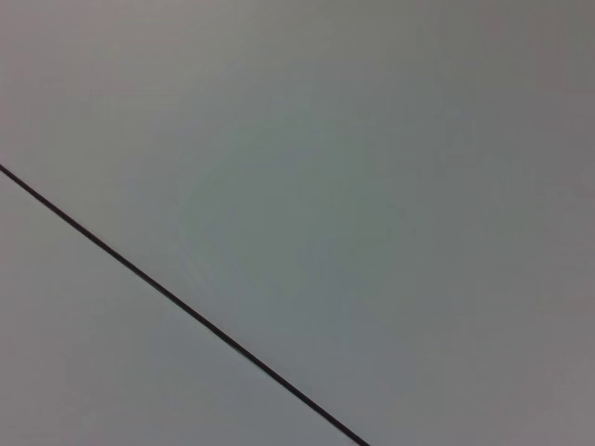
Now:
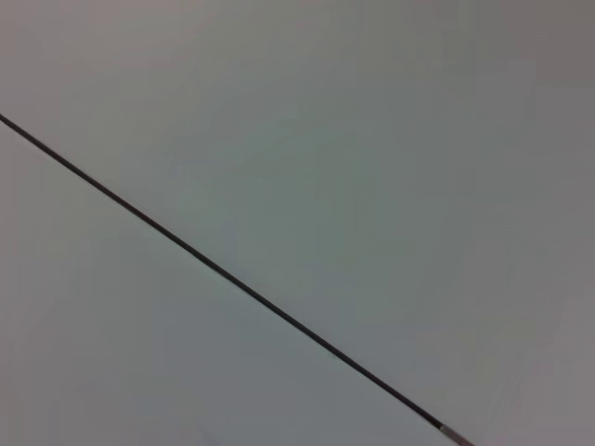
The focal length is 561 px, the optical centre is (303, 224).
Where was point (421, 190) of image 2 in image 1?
[442, 270]
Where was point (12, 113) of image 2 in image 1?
[41, 187]
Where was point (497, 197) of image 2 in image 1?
[520, 279]
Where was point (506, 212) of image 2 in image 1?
[529, 294]
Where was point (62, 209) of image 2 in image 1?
[85, 283]
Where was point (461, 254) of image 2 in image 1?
[484, 337]
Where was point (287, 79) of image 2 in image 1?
[310, 157]
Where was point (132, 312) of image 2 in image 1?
[149, 390]
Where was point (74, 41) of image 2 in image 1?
[105, 117]
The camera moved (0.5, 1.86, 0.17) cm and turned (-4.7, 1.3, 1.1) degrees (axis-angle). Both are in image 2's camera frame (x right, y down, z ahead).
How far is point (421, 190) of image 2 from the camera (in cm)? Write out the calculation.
Match in image 1: (442, 270)
Lens distortion: small
Corrected for the turn = (442, 270) rotated by (4.7, -1.3, -1.1) degrees = (429, 221)
Parallax in y = 221 − 190 = 31 px
Pixels from centre = 221 − 224 = -3 px
Depth = (focal length × move down − pixels from centre × move ahead) ÷ parallax = (561 × 1.86 − (-3) × 0.17) ÷ 31 = (1043.46 − (-0.51)) ÷ 31 = 1043.97 ÷ 31 = 33.7 cm
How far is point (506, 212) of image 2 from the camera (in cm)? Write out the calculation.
Match in image 1: (529, 294)
Lens distortion: small
Corrected for the turn = (529, 294) rotated by (4.7, -1.3, -1.1) degrees = (514, 243)
Parallax in y = 243 − 212 = 31 px
Pixels from centre = 243 − 224 = 19 px
Depth = (focal length × move down − pixels from centre × move ahead) ÷ parallax = (561 × 1.86 − 19 × 0.17) ÷ 31 = (1043.46 − 3.23) ÷ 31 = 1040.23 ÷ 31 = 33.6 cm
